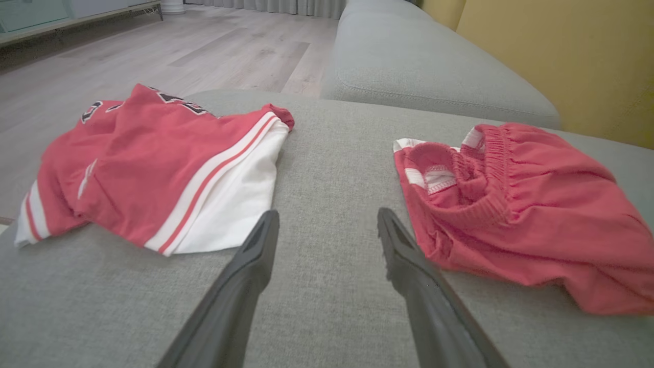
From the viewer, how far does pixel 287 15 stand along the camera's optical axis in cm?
306.4

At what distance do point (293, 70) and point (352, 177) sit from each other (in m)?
1.552

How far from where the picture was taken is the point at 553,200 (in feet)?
0.531

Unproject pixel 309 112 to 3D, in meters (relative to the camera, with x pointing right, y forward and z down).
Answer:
(-0.023, 0.334, -0.111)

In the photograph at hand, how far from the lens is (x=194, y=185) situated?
0.187 m

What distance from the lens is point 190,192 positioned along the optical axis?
184 mm

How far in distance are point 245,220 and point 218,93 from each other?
0.945ft

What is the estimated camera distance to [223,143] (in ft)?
0.720

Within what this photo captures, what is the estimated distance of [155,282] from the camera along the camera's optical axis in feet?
0.505

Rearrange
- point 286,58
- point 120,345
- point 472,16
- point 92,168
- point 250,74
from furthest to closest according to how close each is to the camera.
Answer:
point 286,58
point 250,74
point 472,16
point 92,168
point 120,345

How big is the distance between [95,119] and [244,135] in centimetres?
14.2

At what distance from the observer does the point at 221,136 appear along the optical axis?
0.222 m

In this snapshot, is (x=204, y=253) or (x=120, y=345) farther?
(x=204, y=253)

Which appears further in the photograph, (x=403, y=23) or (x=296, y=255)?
(x=403, y=23)

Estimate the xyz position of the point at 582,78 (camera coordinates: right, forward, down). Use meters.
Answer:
(0.595, 0.548, -0.270)

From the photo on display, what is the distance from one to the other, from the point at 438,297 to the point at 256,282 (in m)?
0.054

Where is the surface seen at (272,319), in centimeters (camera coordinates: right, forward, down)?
(-3.2, 14.4, 7.2)

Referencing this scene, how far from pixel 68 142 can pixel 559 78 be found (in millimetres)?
956

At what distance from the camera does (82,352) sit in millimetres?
127

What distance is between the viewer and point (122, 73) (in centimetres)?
130.9

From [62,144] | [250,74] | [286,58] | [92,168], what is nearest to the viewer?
[92,168]

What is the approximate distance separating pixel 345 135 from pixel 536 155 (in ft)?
0.580
